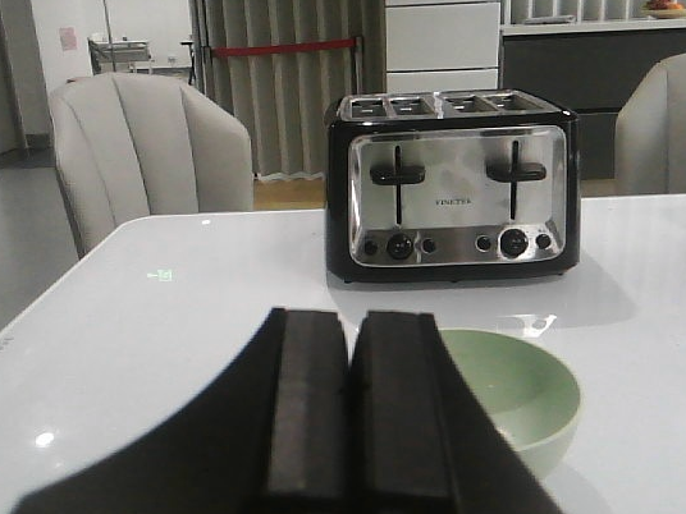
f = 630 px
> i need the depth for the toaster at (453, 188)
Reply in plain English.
24.5 inches, roughly.
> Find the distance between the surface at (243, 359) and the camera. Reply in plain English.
That's 3.9 inches.
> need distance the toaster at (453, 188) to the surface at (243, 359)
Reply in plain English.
Looks like 21.4 inches.
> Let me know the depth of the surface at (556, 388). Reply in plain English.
The surface at (556, 388) sits about 15.9 inches away.
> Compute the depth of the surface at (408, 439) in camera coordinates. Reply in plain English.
Looks like 3.2 inches.
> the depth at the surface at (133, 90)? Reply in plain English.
Estimated at 63.0 inches.
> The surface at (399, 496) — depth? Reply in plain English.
Looks like 2.9 inches.
